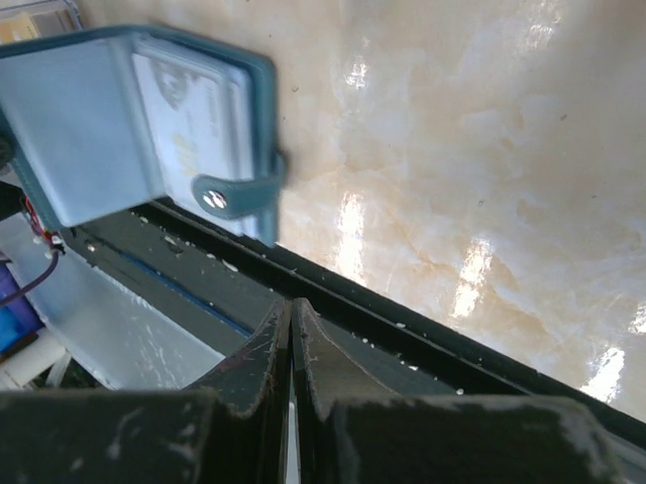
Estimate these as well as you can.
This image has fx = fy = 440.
Give the depth of the spot at (263, 20) relative to the camera. I need it in centimetres. No need to be exact. Digits only.
Answer: 17
depth of the spot at (100, 156)
I need it in centimetres. No need to be exact. Digits only.
Answer: 22
Please compute the straight-line distance between the spot at (322, 104) and the spot at (100, 156). I need it in centimetres. No need to be exact. Digits only.
Answer: 13
Depth ordering question: the spot at (71, 135) in front of the spot at (322, 104) relative to the camera?
Answer: no
What depth would a depth sensor at the camera report for the spot at (557, 142), in centimetres? No need to be exact. Digits only.
Answer: 13
The spot at (263, 20) from the spot at (326, 199), distance, in centimetres? No need to be exact. Digits only.
Answer: 8
Need depth of the spot at (114, 100) from the camera. I need it in centimetres. No need to be exact. Digits only.
Answer: 21
For this image, determine the depth of the spot at (326, 199). I need it in centimetres. No need to be exact. Digits only.
Answer: 20
